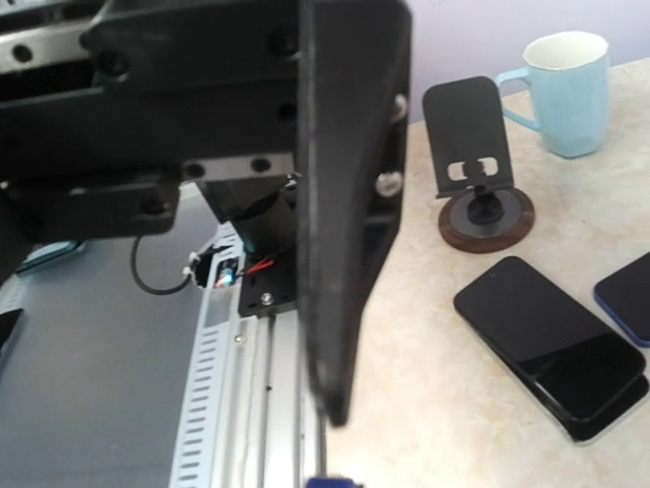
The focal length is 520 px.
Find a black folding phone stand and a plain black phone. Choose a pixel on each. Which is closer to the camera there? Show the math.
Black folding phone stand: pixel (489, 216), depth ≈ 47.5 cm
Plain black phone: pixel (549, 340), depth ≈ 35.8 cm
Comparison: 35.8 < 47.5
Closer to the camera: plain black phone
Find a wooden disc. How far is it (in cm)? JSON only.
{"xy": [472, 244], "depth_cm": 46.6}
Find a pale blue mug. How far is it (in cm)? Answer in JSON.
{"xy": [565, 73], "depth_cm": 43.1}
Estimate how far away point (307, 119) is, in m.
0.087
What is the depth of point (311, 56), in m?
0.092
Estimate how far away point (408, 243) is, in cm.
50.5
